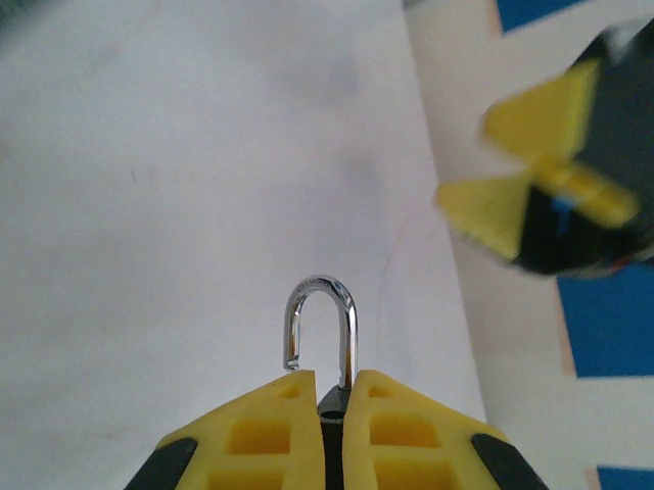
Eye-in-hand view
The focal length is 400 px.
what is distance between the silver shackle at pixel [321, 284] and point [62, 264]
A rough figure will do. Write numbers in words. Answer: Three inches.
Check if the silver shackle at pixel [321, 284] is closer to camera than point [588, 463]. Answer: Yep.
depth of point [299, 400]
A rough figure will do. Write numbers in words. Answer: Three inches.
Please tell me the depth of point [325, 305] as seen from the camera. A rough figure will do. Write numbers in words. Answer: Ten inches.
